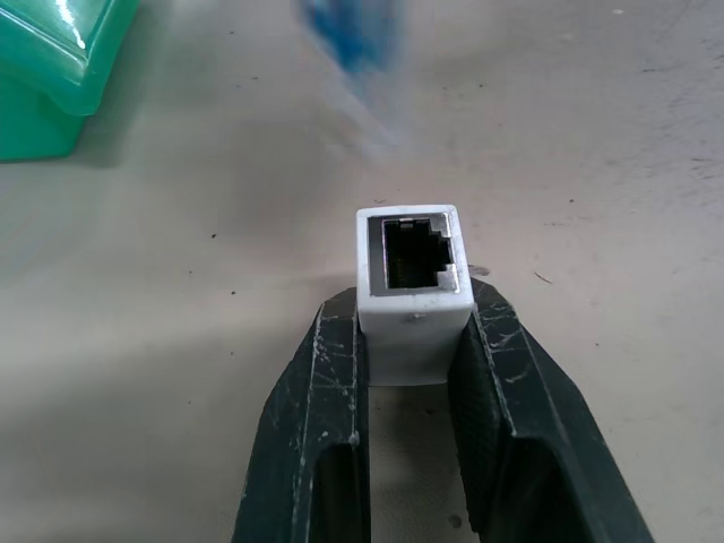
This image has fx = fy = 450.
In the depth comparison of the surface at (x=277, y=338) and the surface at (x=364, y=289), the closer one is the surface at (x=364, y=289).
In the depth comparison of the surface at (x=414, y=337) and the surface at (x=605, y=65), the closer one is the surface at (x=414, y=337).
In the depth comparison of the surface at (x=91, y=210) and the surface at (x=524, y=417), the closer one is the surface at (x=524, y=417).
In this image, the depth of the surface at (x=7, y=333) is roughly 11 centimeters.
